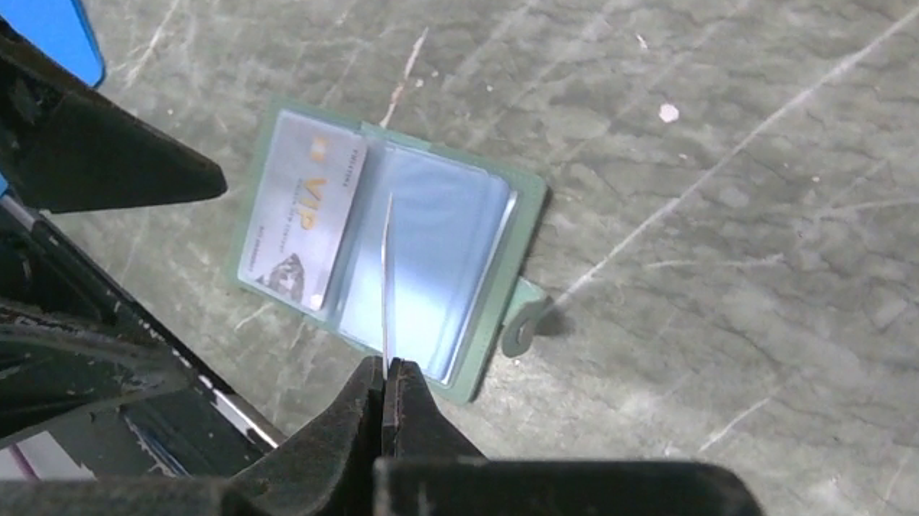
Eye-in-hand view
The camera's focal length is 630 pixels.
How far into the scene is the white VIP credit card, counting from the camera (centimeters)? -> ~30.7 cm
